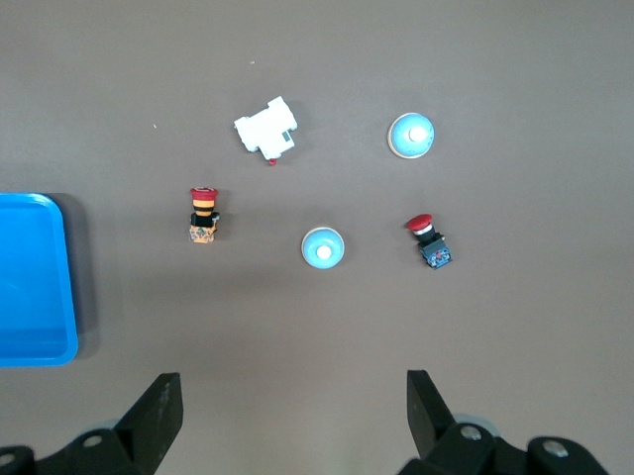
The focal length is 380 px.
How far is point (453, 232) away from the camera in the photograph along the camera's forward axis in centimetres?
58.4

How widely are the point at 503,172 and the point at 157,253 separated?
0.537 meters

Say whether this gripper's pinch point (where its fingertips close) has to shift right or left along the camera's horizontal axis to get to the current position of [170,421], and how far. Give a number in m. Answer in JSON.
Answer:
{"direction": "left", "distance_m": 0.044}

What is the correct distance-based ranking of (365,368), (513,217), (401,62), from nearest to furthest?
1. (401,62)
2. (513,217)
3. (365,368)

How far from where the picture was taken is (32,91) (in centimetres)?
53.7

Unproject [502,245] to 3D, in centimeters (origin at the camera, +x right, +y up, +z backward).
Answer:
(28.3, -1.1, -59.0)

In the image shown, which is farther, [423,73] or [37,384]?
[37,384]

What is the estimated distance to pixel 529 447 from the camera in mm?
99

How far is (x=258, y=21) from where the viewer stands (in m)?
0.527

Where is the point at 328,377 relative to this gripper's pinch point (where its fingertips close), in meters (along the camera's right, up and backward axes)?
(0.026, -0.167, -0.461)

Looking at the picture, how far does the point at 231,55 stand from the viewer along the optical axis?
1.751 feet

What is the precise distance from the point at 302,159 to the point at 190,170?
16.5 cm

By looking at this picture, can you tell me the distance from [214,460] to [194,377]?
15.8cm

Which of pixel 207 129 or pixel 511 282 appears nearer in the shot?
pixel 207 129

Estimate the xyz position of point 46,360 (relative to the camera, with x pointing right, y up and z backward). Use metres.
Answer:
(-0.415, -0.185, -0.576)

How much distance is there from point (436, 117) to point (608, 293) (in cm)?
39.8

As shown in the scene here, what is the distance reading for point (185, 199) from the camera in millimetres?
568

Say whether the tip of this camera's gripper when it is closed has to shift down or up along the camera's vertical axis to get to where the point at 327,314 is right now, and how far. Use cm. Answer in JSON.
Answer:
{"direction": "down", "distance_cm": 5.9}

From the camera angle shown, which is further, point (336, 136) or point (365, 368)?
point (365, 368)

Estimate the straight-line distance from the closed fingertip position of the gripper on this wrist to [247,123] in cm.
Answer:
42.2

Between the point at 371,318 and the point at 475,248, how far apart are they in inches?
7.58

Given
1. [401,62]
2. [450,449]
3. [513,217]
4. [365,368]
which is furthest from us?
[365,368]

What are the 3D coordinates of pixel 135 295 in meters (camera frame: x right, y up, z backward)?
(-0.286, -0.088, -0.594)

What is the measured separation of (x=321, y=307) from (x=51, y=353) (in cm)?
42.2

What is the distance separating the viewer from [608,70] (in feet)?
1.790

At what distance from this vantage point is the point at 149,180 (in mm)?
562

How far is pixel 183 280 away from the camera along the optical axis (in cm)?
59.1
